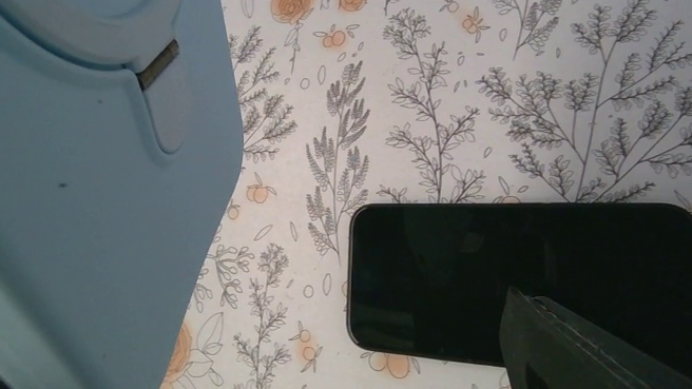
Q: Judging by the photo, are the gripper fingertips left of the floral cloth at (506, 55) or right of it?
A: left
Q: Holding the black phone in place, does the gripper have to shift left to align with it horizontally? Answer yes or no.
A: no
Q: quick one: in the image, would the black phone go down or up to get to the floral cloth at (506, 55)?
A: up
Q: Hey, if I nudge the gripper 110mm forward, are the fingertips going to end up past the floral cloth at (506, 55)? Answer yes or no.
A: no
